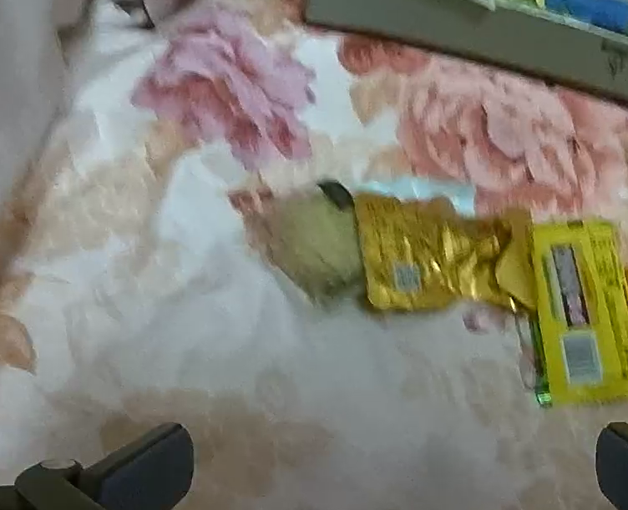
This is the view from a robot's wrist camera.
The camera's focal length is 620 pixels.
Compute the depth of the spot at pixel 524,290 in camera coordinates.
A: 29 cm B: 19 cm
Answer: A: 29 cm
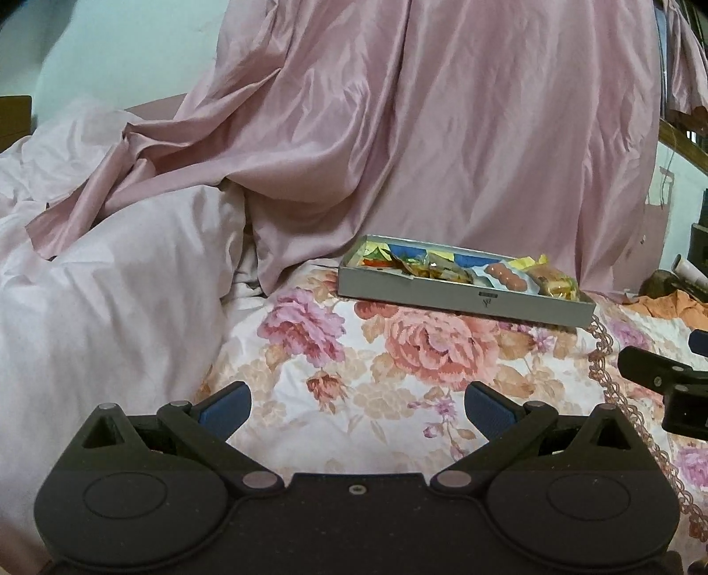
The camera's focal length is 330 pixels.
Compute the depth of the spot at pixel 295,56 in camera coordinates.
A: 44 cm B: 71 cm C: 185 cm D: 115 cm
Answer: A: 44 cm
